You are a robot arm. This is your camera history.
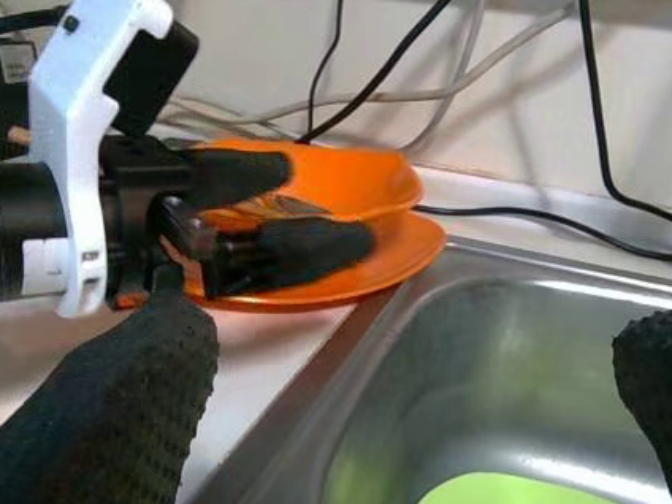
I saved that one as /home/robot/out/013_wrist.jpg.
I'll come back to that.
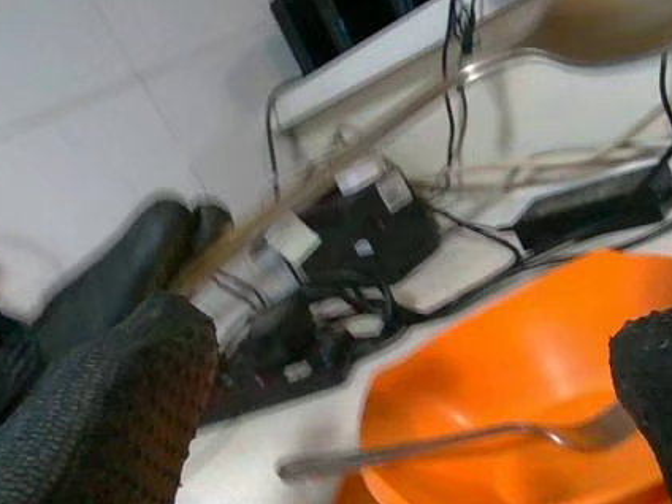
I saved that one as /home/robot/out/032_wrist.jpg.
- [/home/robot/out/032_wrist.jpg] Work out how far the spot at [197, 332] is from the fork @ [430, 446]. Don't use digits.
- Twenty-one centimetres
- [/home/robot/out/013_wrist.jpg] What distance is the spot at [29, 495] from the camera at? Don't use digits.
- Six centimetres
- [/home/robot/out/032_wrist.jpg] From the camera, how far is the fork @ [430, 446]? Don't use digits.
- Twenty-eight centimetres
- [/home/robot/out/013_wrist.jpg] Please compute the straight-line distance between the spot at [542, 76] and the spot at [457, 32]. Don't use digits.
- Eight centimetres
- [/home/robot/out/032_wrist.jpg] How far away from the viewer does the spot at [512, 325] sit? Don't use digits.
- Thirty-five centimetres
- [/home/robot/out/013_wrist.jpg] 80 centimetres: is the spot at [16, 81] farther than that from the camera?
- No
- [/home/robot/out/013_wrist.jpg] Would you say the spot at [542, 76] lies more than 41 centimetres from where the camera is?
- Yes
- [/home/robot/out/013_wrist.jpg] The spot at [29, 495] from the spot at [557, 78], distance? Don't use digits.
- Fifty-three centimetres
